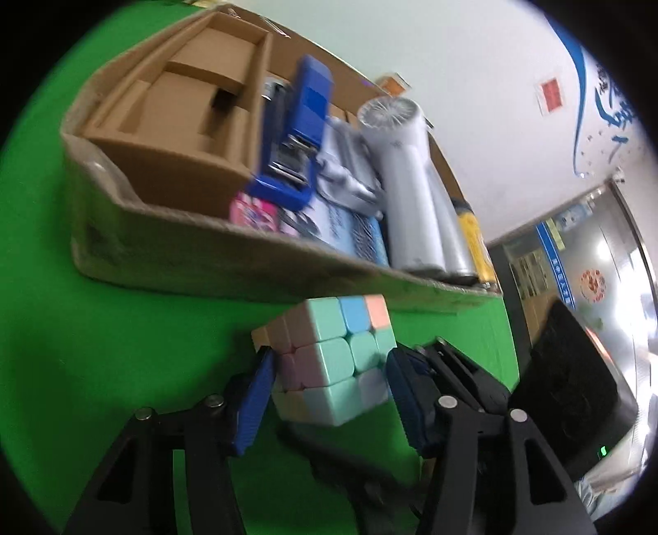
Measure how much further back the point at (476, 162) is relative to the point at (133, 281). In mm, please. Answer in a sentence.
The additional distance from the camera to the point at (476, 162), beyond the point at (133, 281), is 1010 mm.
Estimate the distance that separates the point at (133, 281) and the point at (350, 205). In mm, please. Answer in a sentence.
The straight-line distance between the point at (133, 281) and the point at (350, 205) is 155 mm.
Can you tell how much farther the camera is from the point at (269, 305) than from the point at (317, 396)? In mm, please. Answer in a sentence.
Depth-wise, the point at (269, 305) exceeds the point at (317, 396) by 59 mm.
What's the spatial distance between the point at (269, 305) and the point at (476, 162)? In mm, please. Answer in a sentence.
As the crow flies, the point at (269, 305) to the point at (476, 162) is 1442 mm.
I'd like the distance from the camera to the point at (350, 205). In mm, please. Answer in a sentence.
In camera coordinates, the point at (350, 205) has a depth of 187 mm.
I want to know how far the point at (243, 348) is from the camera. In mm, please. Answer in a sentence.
In this image, the depth of the point at (243, 348) is roughly 138 mm.
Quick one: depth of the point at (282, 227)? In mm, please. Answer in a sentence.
In this image, the depth of the point at (282, 227) is roughly 145 mm.
